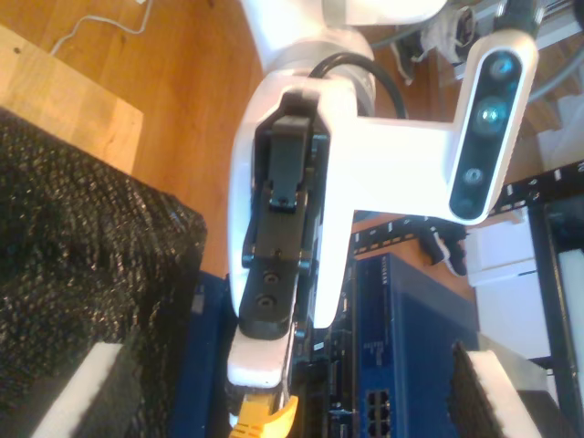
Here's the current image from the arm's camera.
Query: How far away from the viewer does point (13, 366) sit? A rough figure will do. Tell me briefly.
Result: 0.48 metres.
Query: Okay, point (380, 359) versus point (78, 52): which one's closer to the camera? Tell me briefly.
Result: Closer: point (380, 359)
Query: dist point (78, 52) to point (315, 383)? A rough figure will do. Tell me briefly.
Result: Roughly 1.63 metres in a straight line.
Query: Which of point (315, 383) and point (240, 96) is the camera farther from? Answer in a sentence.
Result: The more distant is point (240, 96).
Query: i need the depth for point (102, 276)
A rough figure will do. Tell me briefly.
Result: 0.57 metres or so.
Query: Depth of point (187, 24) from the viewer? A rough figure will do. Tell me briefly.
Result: Close to 2.31 metres.
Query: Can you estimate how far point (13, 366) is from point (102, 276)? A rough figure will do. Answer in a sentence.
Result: I get 0.12 metres.
